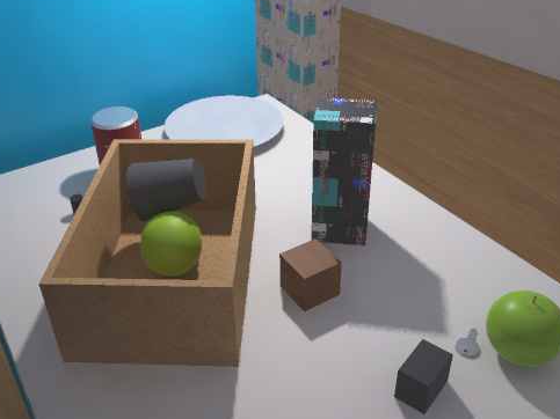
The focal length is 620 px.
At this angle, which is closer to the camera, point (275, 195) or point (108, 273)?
point (108, 273)

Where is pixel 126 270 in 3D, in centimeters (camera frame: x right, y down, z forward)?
(-20.4, 8.1, 82.0)

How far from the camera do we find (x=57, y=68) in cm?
104.4

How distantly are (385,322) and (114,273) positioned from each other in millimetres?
356

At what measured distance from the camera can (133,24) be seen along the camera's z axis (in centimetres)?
108.3

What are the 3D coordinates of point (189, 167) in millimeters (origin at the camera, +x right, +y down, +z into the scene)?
(-115, -54, 783)

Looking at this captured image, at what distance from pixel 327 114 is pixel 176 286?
295 mm

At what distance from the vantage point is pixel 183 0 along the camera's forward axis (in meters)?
1.113

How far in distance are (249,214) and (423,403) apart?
324 mm

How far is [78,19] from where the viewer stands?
1022 mm

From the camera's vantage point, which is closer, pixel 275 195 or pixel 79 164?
pixel 275 195

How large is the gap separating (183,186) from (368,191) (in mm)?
238

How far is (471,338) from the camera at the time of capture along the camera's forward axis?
2.362 feet

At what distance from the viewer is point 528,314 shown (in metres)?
0.653

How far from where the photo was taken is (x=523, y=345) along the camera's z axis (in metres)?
0.650

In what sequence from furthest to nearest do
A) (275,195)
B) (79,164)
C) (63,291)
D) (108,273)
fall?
(79,164) > (275,195) > (108,273) > (63,291)

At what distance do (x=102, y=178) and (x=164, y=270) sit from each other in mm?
147

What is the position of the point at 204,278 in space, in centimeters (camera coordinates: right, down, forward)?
(-9.8, 9.0, 80.6)

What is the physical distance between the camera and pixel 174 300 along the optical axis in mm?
636

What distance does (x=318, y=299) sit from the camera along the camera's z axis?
2.502ft

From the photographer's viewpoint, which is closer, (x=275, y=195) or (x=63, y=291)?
(x=63, y=291)

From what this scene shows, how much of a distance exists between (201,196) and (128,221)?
168 mm

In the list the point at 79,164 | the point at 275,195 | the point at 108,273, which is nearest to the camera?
the point at 108,273
